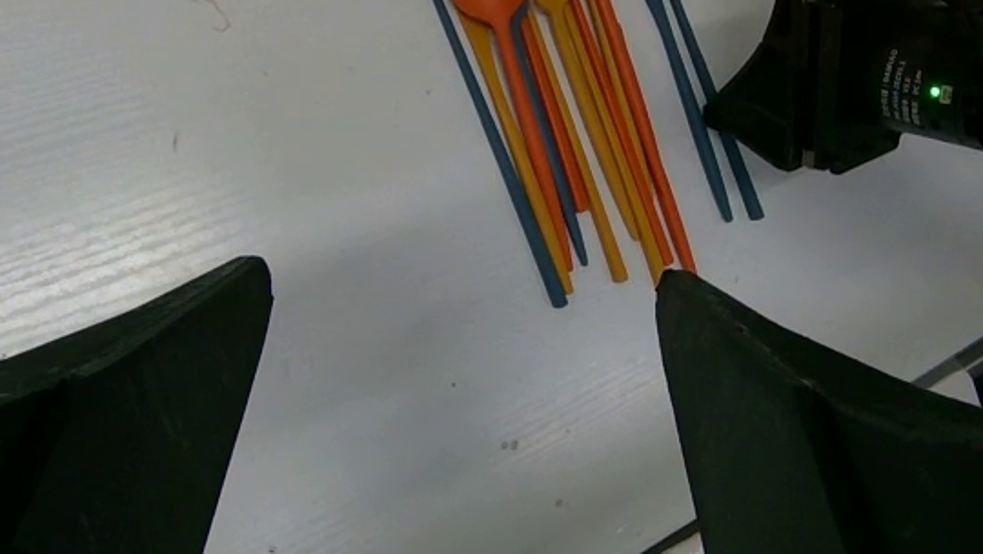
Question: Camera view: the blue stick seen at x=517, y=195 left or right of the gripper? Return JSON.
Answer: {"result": "right"}

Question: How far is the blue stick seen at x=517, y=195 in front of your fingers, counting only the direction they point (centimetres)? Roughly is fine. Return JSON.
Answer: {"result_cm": 15}

